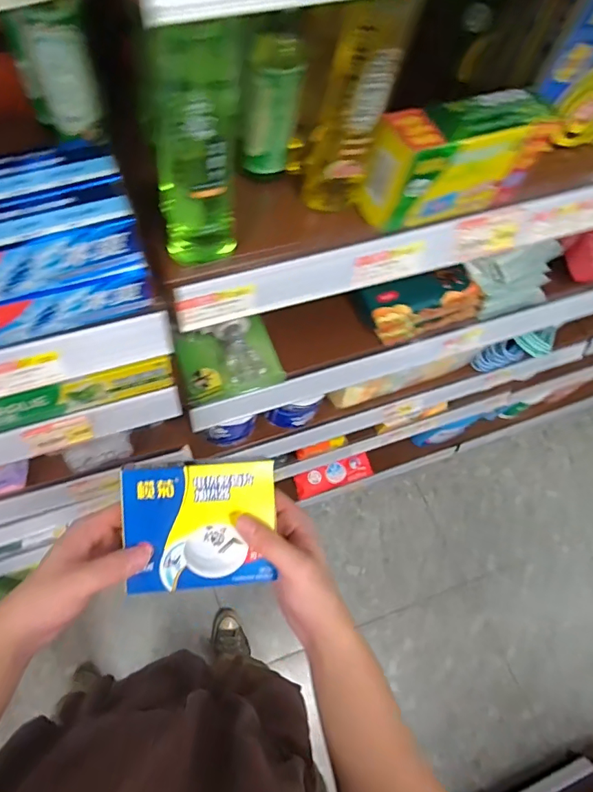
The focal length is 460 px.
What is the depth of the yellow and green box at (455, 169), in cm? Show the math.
Edge pixels: (363, 180), (552, 142)
True size ≈ 15.7 cm
Apparent size = √((552 - 363)² + (180 - 142)²) = 193 px
Distance = focal length × true size / apparent size = 460 × 15.7 / 193 = 37.4 cm
